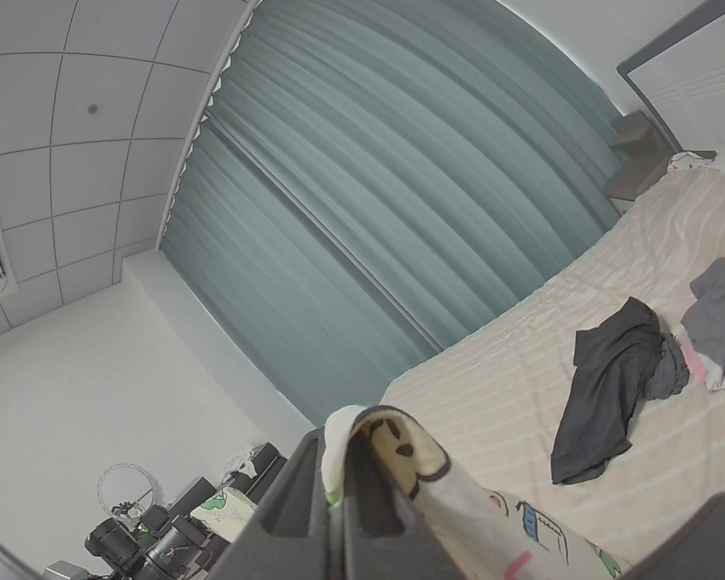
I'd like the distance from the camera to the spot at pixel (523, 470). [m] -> I'd estimate 0.557 m.
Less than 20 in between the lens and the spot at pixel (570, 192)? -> no
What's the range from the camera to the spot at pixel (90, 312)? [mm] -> Roughly 2062 mm.
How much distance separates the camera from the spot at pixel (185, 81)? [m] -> Close to 1.483 m.
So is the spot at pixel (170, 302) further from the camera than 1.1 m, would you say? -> yes
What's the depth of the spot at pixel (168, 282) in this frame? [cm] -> Estimated at 254.6 cm.
